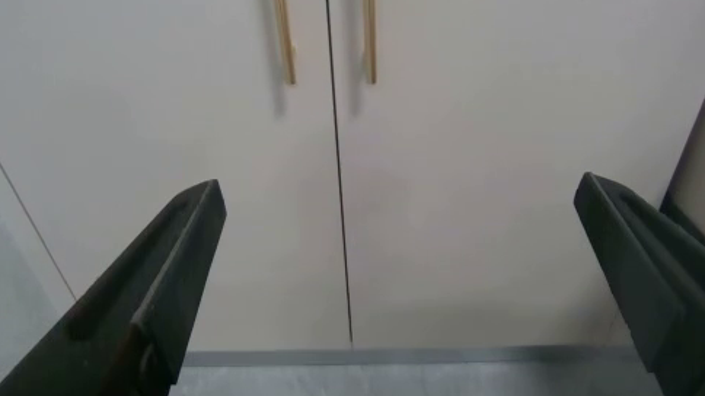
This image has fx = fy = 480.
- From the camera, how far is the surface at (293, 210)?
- Its depth is about 607 mm.
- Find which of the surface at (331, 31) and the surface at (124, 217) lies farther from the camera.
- Looks like the surface at (124, 217).
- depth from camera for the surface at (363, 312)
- Roughly 724 mm.
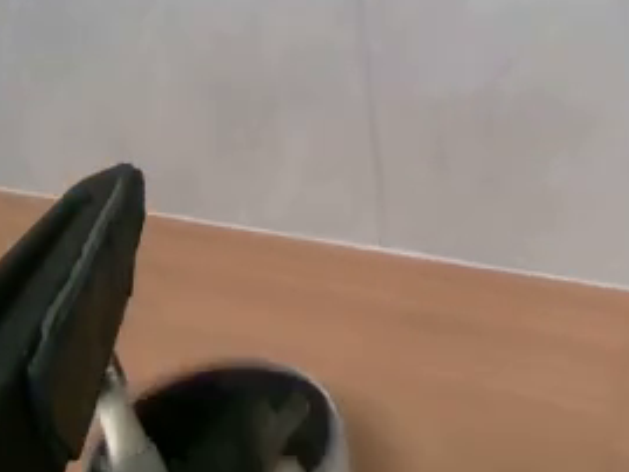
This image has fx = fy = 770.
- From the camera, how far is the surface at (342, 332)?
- Its depth is about 813 mm.
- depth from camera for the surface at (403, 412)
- Roughly 698 mm.
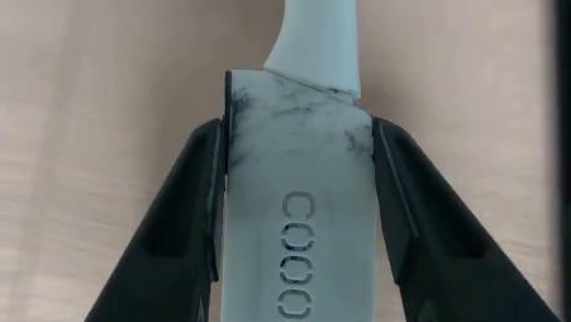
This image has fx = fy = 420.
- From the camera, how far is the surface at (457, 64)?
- Its depth is about 171 mm.
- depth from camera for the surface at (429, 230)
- Roughly 90 mm.
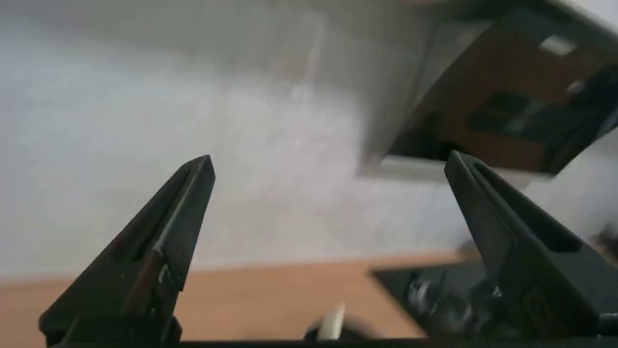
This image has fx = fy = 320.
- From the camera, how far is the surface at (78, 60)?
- Its depth is about 609 mm.
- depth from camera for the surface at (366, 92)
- Roughly 917 mm.
